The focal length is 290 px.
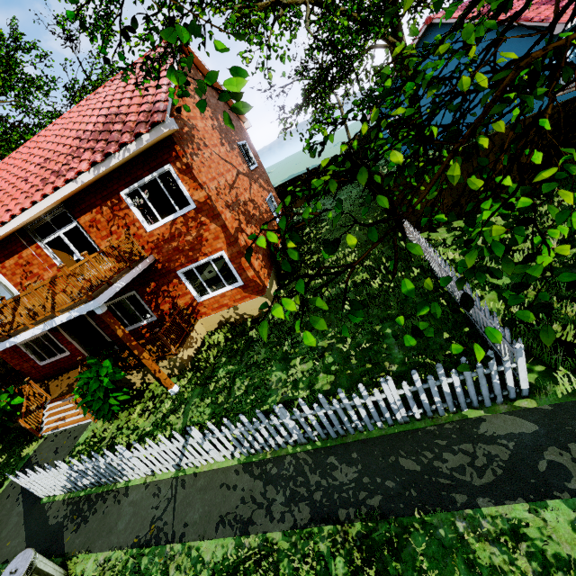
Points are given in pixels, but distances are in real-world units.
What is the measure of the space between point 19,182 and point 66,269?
6322 mm

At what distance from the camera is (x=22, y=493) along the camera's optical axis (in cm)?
858

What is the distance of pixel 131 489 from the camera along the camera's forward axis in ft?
22.4

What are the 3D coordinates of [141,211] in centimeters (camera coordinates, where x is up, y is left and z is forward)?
(253, 481, 947)

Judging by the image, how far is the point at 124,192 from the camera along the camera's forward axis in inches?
355

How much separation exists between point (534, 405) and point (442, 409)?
133 centimetres

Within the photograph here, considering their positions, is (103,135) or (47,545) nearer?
(47,545)

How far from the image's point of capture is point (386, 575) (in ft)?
12.2

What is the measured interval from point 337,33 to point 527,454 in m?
9.34

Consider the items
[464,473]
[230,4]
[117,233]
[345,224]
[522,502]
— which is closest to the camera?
[522,502]

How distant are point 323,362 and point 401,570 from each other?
408 cm

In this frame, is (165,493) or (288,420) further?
(165,493)

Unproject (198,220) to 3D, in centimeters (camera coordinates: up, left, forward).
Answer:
(217, 289, 930)

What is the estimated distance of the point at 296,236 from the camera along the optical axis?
2215mm

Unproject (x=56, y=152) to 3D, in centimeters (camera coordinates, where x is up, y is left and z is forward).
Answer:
(472, 807, 1003)

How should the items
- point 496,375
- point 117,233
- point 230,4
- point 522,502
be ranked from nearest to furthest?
point 522,502 < point 496,375 < point 230,4 < point 117,233

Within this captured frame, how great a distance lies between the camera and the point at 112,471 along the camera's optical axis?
7.51m

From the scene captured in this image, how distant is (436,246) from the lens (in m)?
9.49

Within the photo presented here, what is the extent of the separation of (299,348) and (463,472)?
470 centimetres

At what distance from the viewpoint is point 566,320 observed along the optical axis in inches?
210

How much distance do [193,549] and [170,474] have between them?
195 cm

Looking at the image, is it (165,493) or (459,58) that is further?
(165,493)

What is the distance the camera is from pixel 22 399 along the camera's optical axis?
10688 mm
